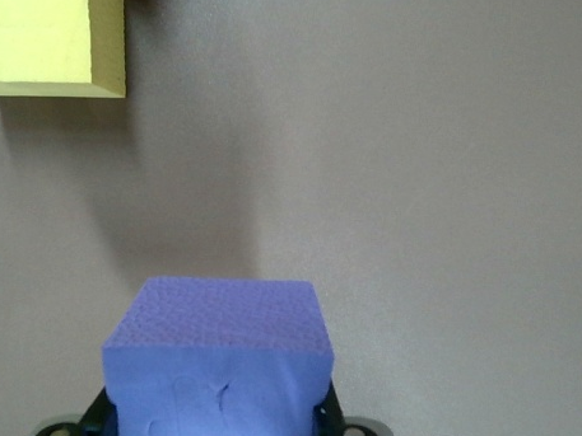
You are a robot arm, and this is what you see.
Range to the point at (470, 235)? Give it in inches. 10.4 inches
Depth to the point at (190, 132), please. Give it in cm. 24.0 centimeters
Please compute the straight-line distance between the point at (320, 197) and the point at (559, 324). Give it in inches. 5.9 inches
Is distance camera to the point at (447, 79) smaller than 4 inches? No
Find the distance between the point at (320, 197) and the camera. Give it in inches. 9.9 inches
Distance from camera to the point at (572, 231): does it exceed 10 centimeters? Yes
